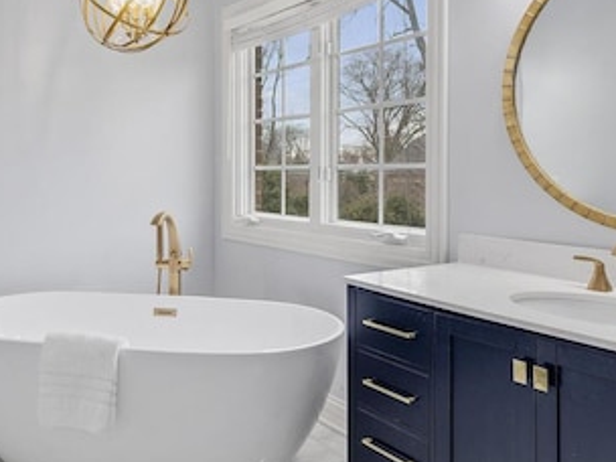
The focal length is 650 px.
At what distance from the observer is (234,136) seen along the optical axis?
12.1 ft

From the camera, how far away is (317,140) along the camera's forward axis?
3.18 m

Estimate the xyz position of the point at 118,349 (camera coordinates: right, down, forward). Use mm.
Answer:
(-666, 410, 2227)

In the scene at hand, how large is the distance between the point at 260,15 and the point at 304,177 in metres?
0.89

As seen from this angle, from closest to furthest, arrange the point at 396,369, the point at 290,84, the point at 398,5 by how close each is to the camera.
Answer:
the point at 396,369 → the point at 398,5 → the point at 290,84

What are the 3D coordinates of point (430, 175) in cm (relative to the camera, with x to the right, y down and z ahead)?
(46, -22, 258)

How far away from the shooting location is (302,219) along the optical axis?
3.32m

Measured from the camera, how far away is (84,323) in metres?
3.05

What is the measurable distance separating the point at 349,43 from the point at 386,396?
1681 millimetres

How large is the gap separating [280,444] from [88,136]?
6.27 feet

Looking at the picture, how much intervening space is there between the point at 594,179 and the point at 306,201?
5.02 feet

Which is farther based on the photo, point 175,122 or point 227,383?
point 175,122

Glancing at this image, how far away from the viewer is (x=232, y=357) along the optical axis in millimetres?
2211

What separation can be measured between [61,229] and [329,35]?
171 cm

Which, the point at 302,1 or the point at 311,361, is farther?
the point at 302,1

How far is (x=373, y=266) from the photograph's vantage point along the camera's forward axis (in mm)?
2842

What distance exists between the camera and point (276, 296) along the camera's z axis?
3419 mm

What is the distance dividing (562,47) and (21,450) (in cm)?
239

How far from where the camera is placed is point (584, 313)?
1997 millimetres

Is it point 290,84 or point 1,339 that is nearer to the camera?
point 1,339

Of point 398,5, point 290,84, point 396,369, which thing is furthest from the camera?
point 290,84

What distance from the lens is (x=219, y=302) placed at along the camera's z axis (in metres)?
3.06

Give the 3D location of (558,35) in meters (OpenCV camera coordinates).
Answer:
(0.78, -0.63, 2.13)
